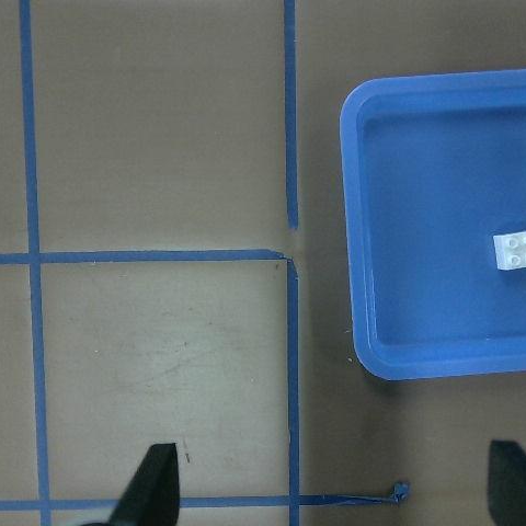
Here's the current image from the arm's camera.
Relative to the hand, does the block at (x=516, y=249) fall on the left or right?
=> Right.
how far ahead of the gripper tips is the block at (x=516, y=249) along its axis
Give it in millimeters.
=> 308 millimetres.
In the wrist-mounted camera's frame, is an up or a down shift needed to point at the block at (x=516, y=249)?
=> Up.
